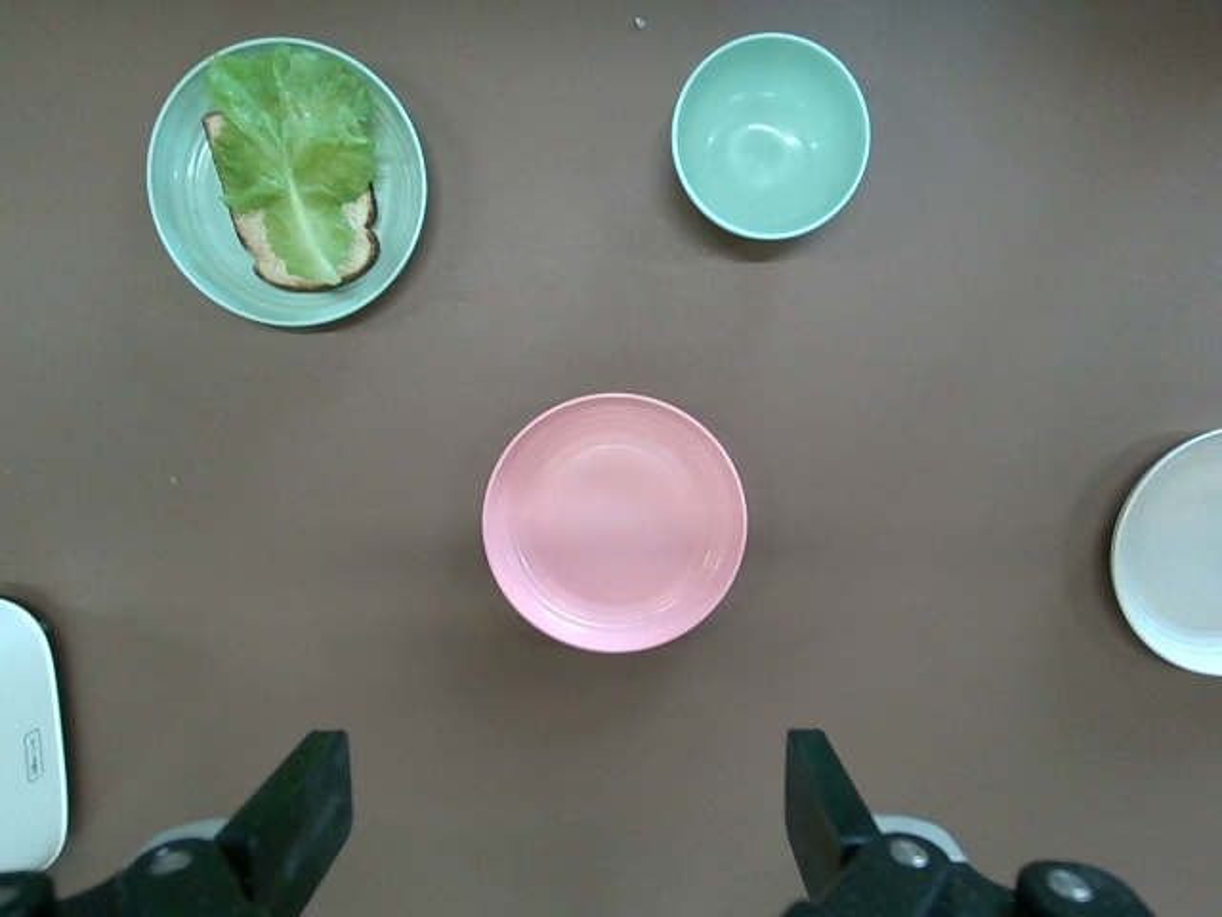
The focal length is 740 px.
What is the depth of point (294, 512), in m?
0.58
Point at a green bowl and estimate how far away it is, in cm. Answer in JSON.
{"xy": [770, 128], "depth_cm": 52.6}
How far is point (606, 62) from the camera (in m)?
0.54
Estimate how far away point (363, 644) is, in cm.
59.0
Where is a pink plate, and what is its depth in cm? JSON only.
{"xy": [613, 501], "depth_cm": 57.5}
